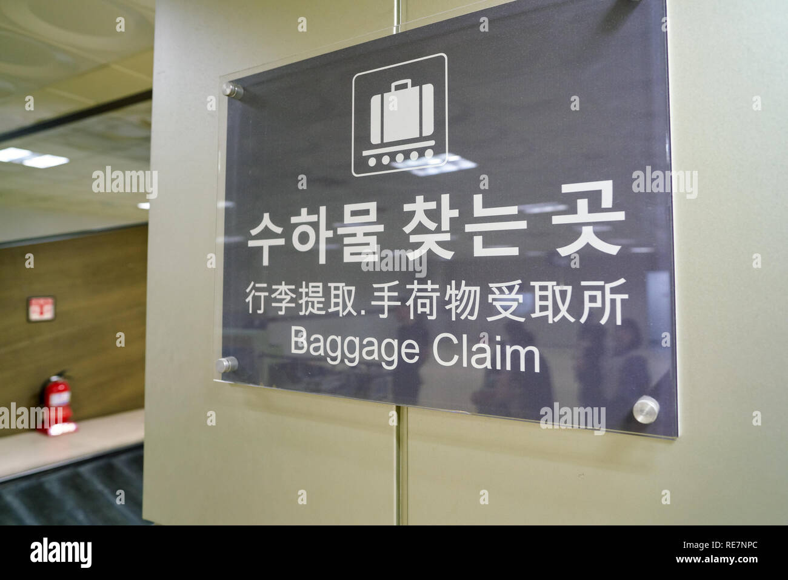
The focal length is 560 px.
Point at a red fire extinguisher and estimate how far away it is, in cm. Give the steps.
Position in the image: (56, 406)
Edges: (57, 373), (57, 434)
Apparent size = 434 - 373 = 61 px
True size ≈ 47.0 cm
Distance from the camera = focal length × true size / apparent size = 560 × 47.0 / 61 = 431.5 cm
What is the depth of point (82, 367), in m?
4.69
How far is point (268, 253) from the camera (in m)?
1.28
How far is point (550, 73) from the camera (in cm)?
99.5
